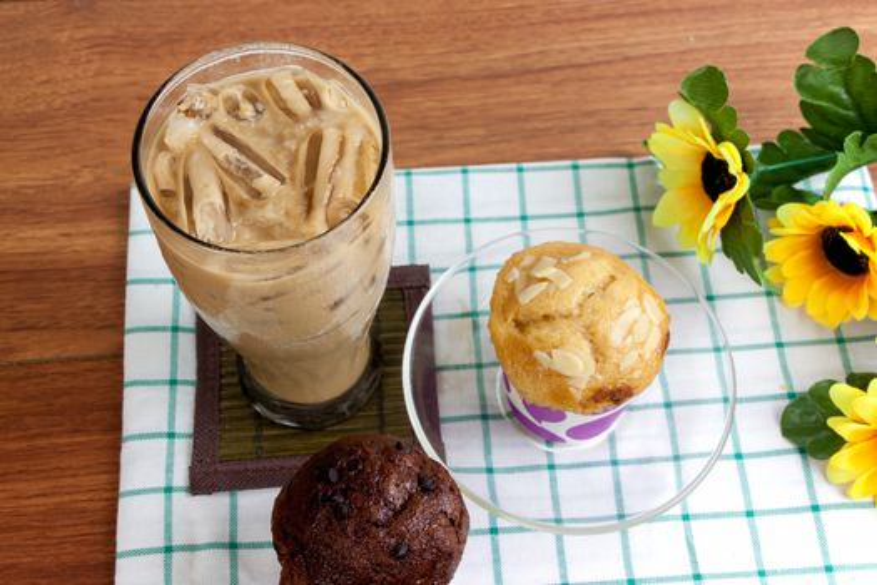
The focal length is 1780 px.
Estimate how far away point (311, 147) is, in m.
0.656
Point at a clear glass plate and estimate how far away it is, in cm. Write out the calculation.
Position in the image: (553, 468)
Opposite edges: (403, 371), (727, 435)
Size in pixels = sqrt((727 - 403)**2 + (435 - 371)**2) = 330 px
True size ~ 13.6 cm
Depth = focal length * true size / size in pixels = 1780 * 13.6 / 330 = 73.4 cm
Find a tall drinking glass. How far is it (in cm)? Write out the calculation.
Position in the image: (286, 281)
Opposite edges: (229, 50), (326, 425)
Size in pixels = sqrt((326 - 229)**2 + (425 - 50)**2) = 387 px
True size ~ 14.5 cm
Depth = focal length * true size / size in pixels = 1780 * 14.5 / 387 = 66.7 cm
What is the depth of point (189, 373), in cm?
74.2
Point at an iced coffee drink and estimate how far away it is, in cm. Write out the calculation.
Position in the image: (274, 219)
Opposite edges: (234, 49), (324, 423)
Size in pixels = sqrt((324 - 234)**2 + (423 - 49)**2) = 385 px
True size ~ 14.2 cm
Depth = focal length * true size / size in pixels = 1780 * 14.2 / 385 = 65.7 cm
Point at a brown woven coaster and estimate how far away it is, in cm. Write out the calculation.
Position in the image: (284, 447)
Opposite edges: (189, 468), (431, 330)
Size in pixels = sqrt((431 - 189)**2 + (468 - 330)**2) = 279 px
True size ~ 11.5 cm
Depth = focal length * true size / size in pixels = 1780 * 11.5 / 279 = 73.4 cm
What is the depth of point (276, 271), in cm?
63.2
